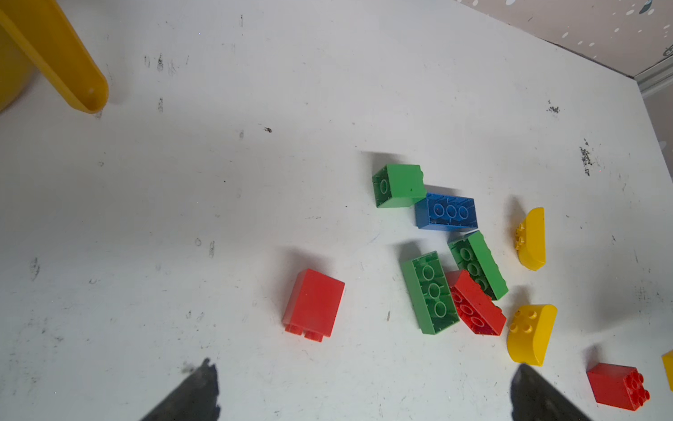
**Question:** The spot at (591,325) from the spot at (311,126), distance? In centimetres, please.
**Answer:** Roughly 41.5 centimetres in a straight line.

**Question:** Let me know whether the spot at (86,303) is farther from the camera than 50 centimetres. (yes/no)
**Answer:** no

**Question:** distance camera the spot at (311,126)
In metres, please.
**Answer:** It's 0.298 metres away.

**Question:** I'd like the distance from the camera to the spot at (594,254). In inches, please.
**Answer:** Roughly 15.8 inches from the viewpoint.

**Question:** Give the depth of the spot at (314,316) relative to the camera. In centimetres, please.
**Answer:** 22.0 centimetres.

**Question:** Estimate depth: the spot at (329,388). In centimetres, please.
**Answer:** I'd estimate 24.0 centimetres.

